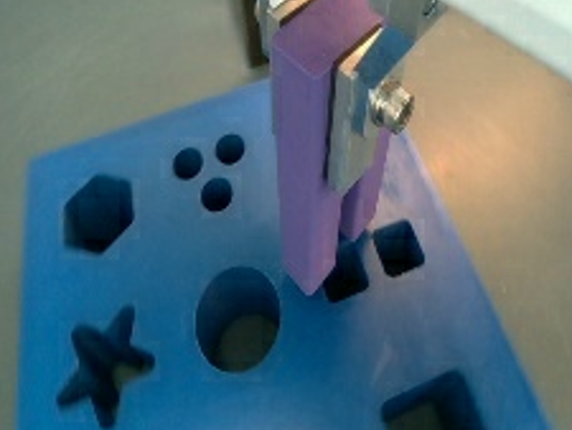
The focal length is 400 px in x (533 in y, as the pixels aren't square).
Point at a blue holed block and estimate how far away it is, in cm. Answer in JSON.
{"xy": [397, 382], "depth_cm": 18.4}
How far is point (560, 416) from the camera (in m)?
0.223
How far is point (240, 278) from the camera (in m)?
0.219
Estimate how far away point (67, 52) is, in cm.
36.0
